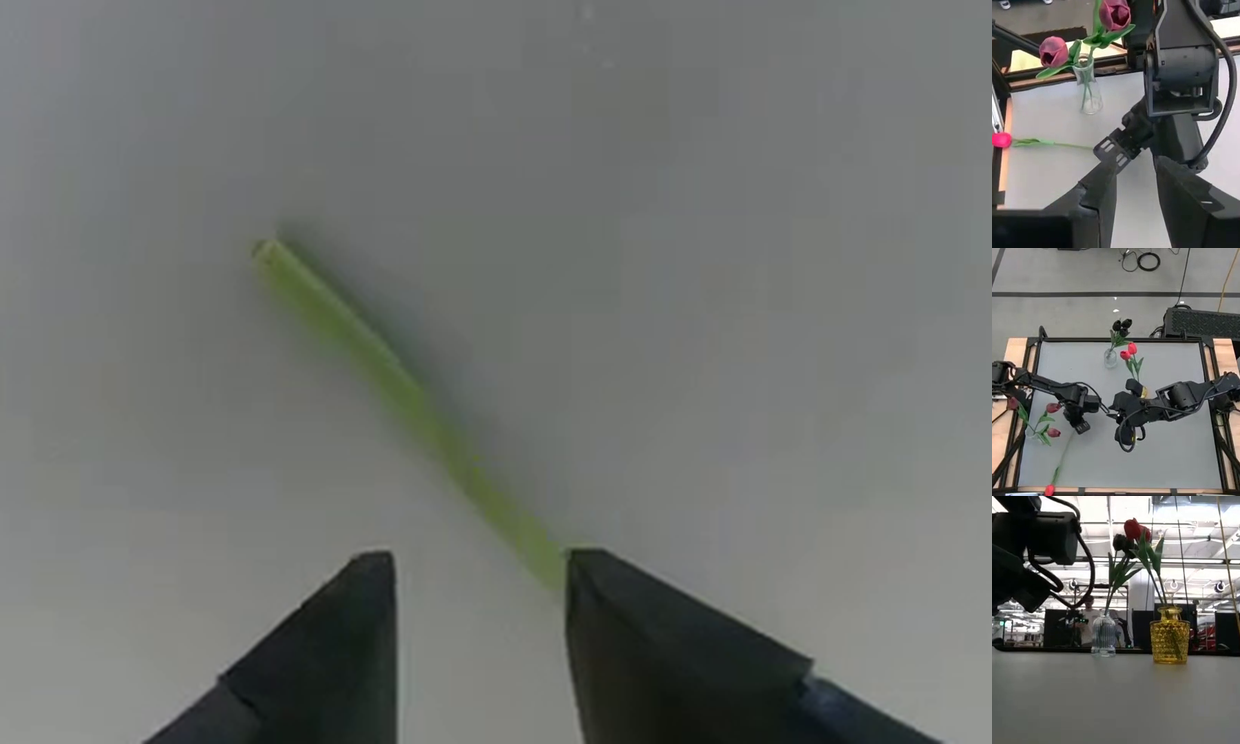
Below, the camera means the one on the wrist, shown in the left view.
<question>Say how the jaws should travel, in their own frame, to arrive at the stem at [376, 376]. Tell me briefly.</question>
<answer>1.1 centimeters to the left, 2.1 centimeters up and 1.8 centimeters forward.</answer>
